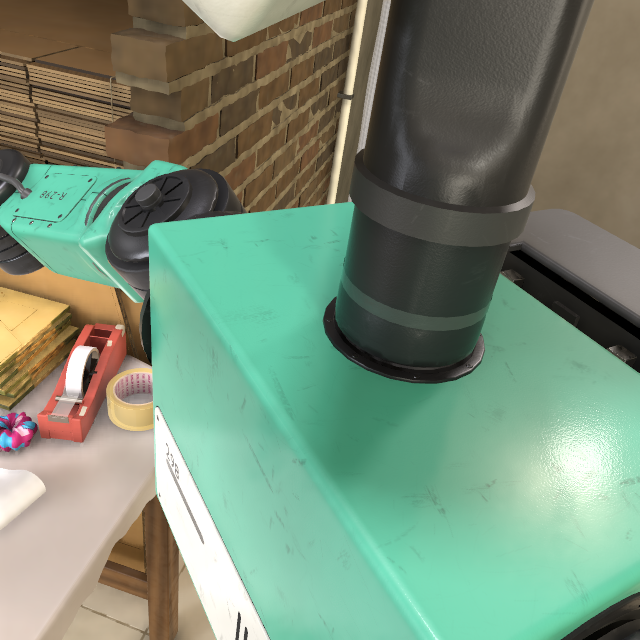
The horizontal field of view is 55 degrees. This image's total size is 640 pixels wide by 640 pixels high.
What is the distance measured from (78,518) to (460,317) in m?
0.754

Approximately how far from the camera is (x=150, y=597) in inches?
51.76

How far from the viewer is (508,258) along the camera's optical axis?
350mm

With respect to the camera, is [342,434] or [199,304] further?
[199,304]

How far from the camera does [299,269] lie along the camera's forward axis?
291 mm

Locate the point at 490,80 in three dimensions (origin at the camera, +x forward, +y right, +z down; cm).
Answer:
(18.4, 5.1, -7.2)

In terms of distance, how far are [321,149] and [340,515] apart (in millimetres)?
2121

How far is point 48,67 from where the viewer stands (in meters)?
1.276

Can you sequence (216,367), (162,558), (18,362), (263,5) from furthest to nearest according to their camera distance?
(162,558) → (18,362) → (216,367) → (263,5)

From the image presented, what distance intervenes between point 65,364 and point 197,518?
0.743 meters

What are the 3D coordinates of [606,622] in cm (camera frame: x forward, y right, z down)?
(17.6, 8.3, 8.7)

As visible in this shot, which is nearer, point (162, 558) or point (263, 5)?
point (263, 5)

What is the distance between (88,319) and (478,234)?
1008 millimetres

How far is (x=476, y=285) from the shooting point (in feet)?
0.713

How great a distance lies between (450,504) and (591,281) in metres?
0.188

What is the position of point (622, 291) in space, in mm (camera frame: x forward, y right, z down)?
(318, 158, -15)

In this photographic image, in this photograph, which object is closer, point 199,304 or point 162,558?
point 199,304

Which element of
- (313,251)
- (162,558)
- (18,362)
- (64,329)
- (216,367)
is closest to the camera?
(216,367)

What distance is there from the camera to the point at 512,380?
0.242 metres

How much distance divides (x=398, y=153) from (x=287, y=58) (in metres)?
1.491

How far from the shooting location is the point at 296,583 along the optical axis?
22.0 centimetres

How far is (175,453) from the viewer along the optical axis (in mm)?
342

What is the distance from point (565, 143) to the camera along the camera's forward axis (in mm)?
3228
